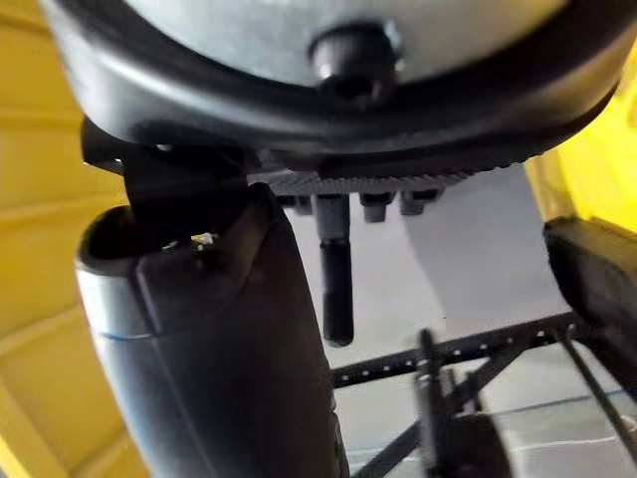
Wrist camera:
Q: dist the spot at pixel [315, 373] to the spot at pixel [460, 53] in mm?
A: Approximately 79 mm
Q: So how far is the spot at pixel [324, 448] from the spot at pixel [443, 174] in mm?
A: Approximately 82 mm
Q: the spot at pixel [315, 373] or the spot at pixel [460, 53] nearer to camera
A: The spot at pixel [460, 53]
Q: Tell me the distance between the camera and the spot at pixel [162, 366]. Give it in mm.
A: Approximately 61 mm
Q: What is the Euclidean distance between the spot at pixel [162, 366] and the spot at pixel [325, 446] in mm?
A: Approximately 54 mm
